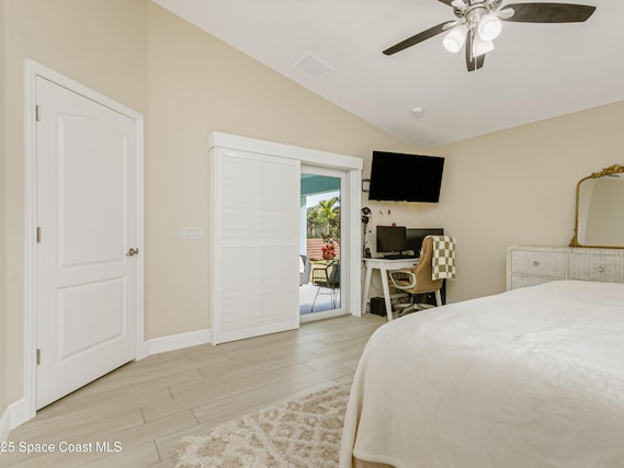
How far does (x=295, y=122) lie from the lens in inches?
152

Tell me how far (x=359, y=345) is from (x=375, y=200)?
78.6 inches

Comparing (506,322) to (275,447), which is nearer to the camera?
(506,322)

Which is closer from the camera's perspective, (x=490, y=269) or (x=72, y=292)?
(x=72, y=292)

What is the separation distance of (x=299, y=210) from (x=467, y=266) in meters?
2.42

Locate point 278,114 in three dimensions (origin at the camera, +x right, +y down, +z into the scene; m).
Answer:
(-0.38, -1.35, 3.74)

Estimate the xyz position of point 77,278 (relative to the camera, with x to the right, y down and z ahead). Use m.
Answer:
(-1.61, 0.31, 2.33)

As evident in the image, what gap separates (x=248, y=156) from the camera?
343 centimetres

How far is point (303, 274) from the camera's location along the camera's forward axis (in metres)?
4.23

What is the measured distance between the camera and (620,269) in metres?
2.84

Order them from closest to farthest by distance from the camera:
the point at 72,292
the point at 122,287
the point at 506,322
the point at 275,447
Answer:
the point at 506,322 < the point at 275,447 < the point at 72,292 < the point at 122,287

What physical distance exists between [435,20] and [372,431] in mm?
2953

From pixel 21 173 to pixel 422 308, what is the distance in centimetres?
418

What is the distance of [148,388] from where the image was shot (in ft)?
7.68

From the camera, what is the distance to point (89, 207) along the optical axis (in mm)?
2428

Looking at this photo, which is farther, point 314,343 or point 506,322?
point 314,343

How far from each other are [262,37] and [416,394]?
3424mm

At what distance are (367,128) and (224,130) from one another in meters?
2.03

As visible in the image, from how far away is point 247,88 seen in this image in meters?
3.54

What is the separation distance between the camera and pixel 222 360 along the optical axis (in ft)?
9.32

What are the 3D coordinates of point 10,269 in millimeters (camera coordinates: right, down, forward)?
(-1682, 197, 1917)

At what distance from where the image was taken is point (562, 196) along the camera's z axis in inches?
138

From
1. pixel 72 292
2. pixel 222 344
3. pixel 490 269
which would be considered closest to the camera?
pixel 72 292
